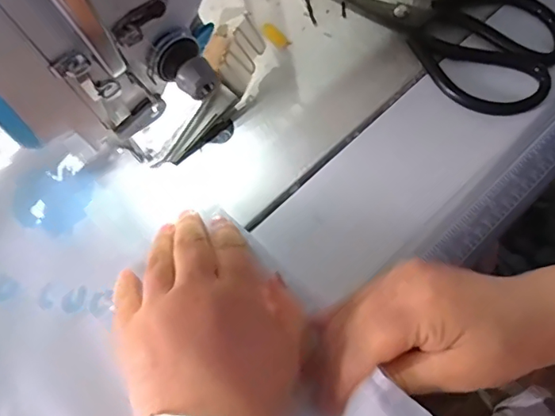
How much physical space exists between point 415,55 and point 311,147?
10.6 cm

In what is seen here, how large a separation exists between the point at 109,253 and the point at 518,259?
1.608 ft

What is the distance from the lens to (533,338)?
0.24 meters

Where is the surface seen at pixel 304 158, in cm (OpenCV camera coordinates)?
(2.0, -3.5, 35.1)

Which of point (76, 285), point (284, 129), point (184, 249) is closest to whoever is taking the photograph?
point (184, 249)

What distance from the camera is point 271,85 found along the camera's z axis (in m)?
0.38

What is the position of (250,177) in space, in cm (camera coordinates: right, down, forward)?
(-1.7, -2.1, 35.0)

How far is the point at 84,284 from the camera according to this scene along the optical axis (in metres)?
0.33

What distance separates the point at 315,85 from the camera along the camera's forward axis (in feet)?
1.22

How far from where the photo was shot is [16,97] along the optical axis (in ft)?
0.70

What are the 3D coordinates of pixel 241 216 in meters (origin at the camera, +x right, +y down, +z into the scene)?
(-0.023, 0.006, 0.340)

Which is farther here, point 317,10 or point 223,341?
point 317,10

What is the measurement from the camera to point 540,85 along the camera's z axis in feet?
1.11

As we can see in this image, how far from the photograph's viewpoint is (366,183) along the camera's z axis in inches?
13.37

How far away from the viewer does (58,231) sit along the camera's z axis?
34.2 centimetres

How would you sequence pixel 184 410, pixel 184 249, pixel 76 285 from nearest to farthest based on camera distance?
1. pixel 184 410
2. pixel 184 249
3. pixel 76 285

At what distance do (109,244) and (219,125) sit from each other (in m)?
0.11

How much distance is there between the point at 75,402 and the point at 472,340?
221 mm

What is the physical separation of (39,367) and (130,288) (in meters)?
0.07

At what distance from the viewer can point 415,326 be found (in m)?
0.23

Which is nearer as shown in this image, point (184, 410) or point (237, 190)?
point (184, 410)

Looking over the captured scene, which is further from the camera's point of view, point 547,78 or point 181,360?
point 547,78

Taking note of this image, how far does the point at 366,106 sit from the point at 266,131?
0.246 ft
